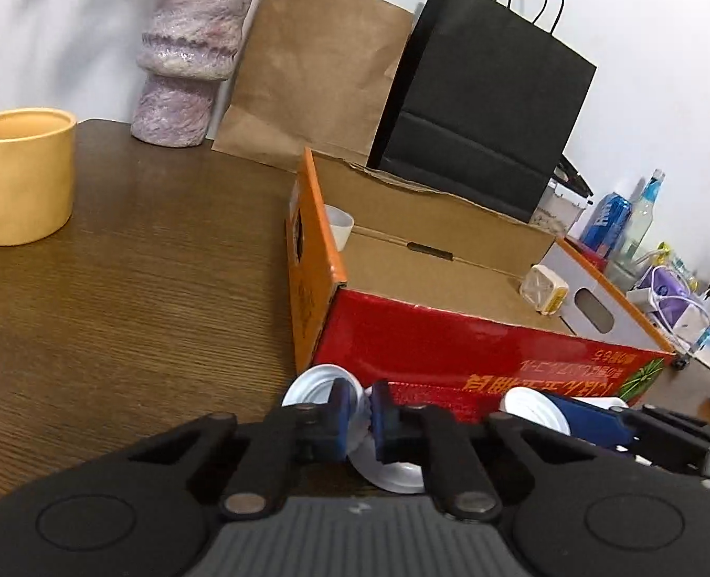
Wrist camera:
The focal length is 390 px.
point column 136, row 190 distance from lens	31 cm
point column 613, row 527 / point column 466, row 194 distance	52 cm
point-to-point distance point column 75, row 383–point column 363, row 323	14 cm
